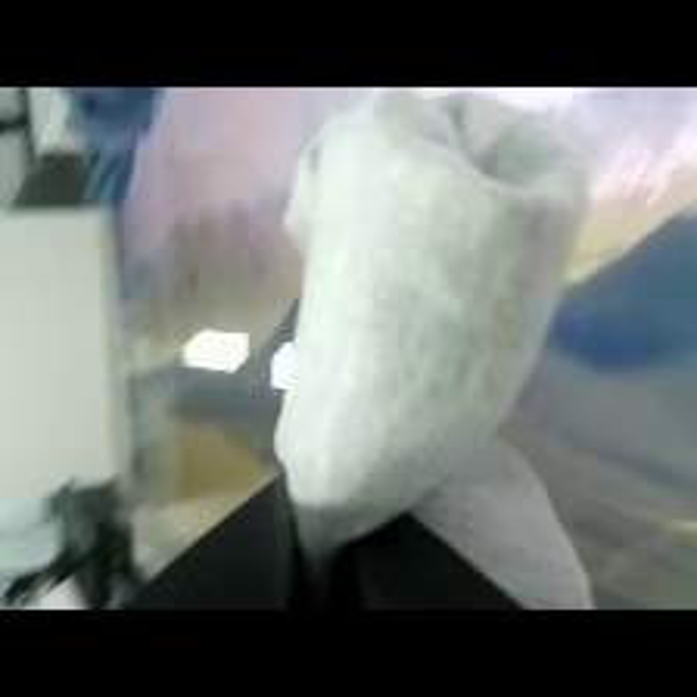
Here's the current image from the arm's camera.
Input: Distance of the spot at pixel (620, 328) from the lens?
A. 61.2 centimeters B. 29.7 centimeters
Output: B
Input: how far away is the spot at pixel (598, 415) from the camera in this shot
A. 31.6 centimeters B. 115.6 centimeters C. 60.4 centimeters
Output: A
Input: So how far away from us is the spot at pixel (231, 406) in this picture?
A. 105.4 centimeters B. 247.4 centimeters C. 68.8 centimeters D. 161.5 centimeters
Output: C
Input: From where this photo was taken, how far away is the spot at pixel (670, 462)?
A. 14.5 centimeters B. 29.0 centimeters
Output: B
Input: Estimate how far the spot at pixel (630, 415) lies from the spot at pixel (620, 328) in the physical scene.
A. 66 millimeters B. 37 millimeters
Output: B
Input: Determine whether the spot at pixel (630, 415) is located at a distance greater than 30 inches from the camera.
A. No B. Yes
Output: A
